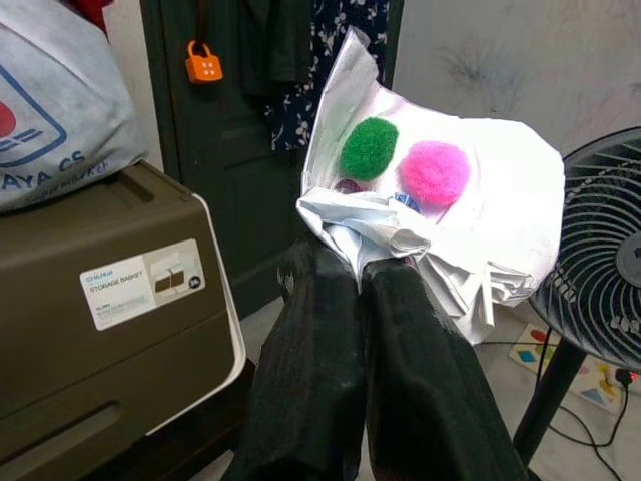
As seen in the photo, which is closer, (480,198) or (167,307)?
(480,198)

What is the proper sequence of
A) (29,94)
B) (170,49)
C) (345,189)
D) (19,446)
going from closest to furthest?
1. (345,189)
2. (19,446)
3. (29,94)
4. (170,49)

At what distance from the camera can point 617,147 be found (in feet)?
1.354

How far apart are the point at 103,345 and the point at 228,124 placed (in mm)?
702

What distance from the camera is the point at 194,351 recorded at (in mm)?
398

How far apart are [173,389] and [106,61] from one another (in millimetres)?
356

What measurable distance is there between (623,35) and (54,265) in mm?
1195

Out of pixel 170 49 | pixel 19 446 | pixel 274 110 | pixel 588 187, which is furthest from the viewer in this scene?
pixel 274 110

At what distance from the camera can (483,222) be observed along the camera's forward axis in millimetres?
119

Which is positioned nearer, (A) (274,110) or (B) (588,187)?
(B) (588,187)

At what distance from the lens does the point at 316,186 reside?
4.21 inches

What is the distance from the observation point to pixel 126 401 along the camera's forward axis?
35.8 centimetres

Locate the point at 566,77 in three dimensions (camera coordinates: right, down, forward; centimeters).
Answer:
(62.8, -40.2, 103.5)

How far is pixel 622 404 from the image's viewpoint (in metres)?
1.033

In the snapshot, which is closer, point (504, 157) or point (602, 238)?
point (504, 157)

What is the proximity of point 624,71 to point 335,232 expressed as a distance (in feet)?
3.885

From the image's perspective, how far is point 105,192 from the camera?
0.431 meters

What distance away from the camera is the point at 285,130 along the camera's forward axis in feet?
3.322

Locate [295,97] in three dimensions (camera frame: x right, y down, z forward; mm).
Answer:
(-59, -338, 999)

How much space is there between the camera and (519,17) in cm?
105.4

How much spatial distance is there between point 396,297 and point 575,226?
471mm

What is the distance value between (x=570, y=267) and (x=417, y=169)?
1.443 feet

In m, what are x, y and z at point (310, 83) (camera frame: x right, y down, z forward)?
(-0.023, -0.376, 1.010)
